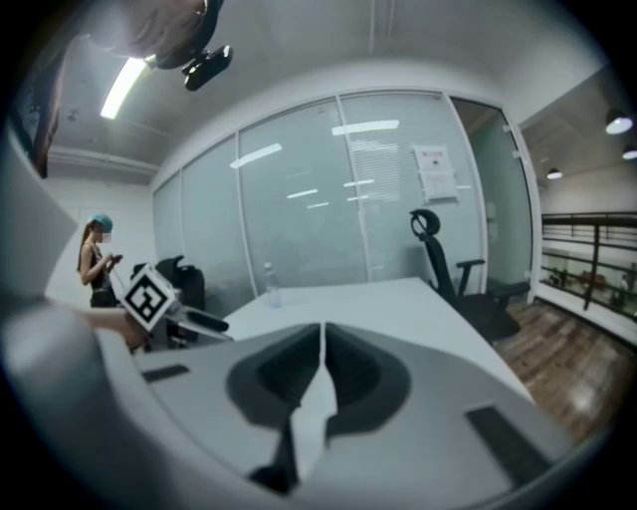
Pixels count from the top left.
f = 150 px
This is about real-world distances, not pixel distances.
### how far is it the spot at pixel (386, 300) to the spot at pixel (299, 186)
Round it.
108 cm.

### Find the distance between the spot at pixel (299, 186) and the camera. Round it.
120 cm.

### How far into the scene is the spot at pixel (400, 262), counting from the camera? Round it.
111 cm.

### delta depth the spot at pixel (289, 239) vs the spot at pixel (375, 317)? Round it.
76 cm.

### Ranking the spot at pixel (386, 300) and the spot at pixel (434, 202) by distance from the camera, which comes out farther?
The spot at pixel (434, 202).

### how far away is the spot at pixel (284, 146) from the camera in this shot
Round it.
119 cm.

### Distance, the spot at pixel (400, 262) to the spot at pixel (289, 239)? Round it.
94 cm.

